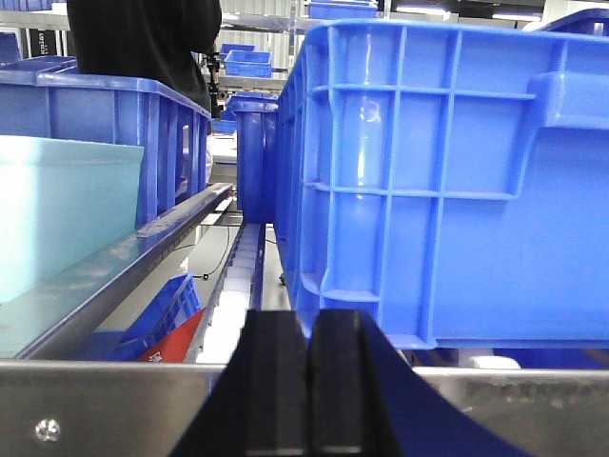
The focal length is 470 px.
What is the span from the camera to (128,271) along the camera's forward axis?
0.363 meters

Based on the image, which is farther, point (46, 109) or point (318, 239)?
point (46, 109)

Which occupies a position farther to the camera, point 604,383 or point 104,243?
point 104,243

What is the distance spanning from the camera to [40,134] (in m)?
0.503

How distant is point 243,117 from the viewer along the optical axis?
26.63 inches

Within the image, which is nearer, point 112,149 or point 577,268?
point 577,268

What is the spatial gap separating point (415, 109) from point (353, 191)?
5.4cm

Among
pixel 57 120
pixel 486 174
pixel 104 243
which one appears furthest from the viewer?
pixel 57 120

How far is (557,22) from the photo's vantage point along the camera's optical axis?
0.528 meters

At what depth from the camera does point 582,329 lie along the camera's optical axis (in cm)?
29.0

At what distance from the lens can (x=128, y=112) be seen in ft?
1.673

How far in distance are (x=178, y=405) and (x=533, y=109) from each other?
223 mm

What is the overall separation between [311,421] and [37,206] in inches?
11.28

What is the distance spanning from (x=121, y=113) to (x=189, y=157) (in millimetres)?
216

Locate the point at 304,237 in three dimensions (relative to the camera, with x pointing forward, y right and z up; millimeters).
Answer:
(289, 0, -15)

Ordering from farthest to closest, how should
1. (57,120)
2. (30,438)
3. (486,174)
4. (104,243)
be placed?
1. (57,120)
2. (104,243)
3. (486,174)
4. (30,438)

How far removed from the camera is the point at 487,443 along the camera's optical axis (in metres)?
0.065

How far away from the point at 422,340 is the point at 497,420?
2.55 inches

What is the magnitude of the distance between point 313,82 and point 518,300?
0.175 meters

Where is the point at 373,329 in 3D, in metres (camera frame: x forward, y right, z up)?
(0.102, 0.015, -0.025)

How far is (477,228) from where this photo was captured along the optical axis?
265 millimetres

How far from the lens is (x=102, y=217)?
419 millimetres

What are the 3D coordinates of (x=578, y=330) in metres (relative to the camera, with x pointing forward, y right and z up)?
(0.290, 0.168, -0.072)
